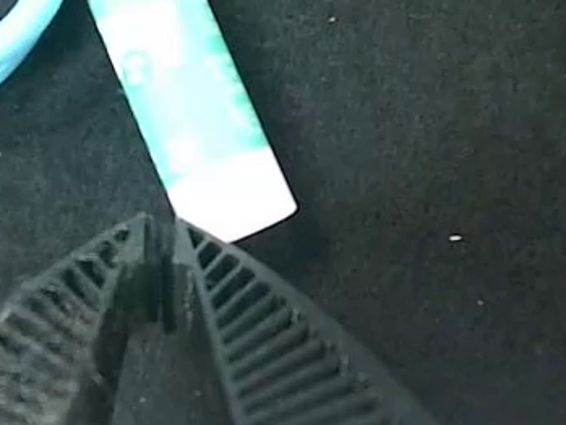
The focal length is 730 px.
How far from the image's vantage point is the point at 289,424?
0.091 metres

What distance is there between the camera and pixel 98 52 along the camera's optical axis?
0.146 meters

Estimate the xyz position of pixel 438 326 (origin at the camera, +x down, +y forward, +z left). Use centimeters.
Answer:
(2.3, 15.3, -3.1)

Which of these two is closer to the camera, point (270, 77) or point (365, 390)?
point (365, 390)

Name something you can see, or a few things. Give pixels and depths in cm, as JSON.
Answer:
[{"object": "glue stick", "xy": [175, 70], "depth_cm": 13.5}]

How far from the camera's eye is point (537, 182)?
0.152m

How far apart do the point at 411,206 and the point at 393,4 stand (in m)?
0.042

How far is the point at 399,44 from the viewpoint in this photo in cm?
15.0

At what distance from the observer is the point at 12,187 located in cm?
14.6

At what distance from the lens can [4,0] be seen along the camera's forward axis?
0.144 m

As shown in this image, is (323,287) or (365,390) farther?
(323,287)

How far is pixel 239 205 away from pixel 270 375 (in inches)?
1.77

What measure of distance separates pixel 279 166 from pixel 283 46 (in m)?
0.025

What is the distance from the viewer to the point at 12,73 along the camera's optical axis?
0.145 m

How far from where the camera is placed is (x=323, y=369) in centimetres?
10.0

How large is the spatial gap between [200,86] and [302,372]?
6.0 centimetres

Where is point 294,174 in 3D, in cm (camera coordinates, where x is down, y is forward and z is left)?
(-0.8, 14.9, -0.2)
